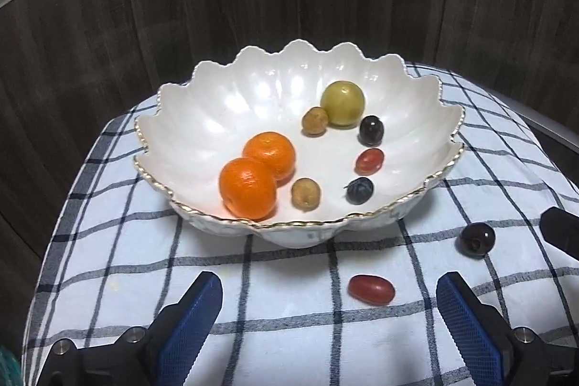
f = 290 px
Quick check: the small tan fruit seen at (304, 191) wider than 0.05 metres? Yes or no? no
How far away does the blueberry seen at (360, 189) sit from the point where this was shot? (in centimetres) 22.2 centimetres
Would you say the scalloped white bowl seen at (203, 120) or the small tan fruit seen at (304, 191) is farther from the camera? the scalloped white bowl
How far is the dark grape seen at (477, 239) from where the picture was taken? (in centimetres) 19.2 centimetres
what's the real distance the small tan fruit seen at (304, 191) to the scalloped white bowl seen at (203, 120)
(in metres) 0.152 metres
